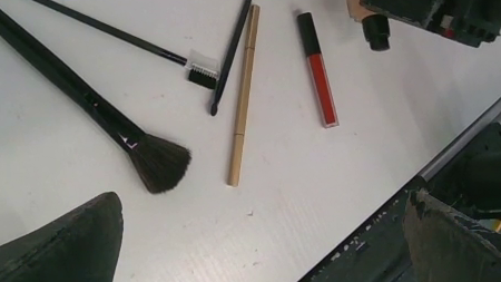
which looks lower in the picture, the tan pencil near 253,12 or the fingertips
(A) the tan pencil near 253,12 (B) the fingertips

B

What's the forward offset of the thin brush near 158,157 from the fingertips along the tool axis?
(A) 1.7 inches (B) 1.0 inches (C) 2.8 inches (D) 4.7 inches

D

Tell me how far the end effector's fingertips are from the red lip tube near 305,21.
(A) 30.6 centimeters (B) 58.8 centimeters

A

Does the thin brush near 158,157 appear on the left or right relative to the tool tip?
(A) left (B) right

A

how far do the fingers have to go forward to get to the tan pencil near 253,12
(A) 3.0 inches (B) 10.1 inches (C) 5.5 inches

B

